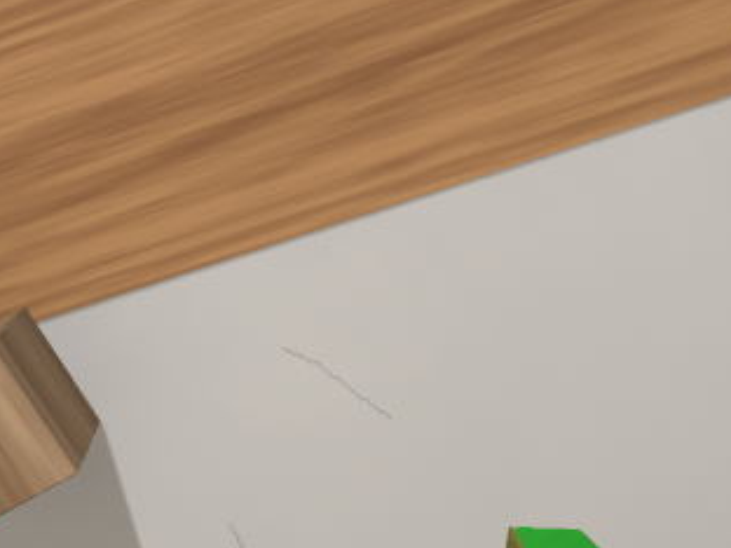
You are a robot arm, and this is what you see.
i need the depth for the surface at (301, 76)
20 cm
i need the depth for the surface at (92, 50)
19 cm
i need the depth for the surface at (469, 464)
22 cm
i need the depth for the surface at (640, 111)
21 cm
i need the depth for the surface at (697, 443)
22 cm
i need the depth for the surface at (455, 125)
20 cm
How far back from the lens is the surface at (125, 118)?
19 cm
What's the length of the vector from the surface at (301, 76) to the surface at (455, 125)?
3 cm
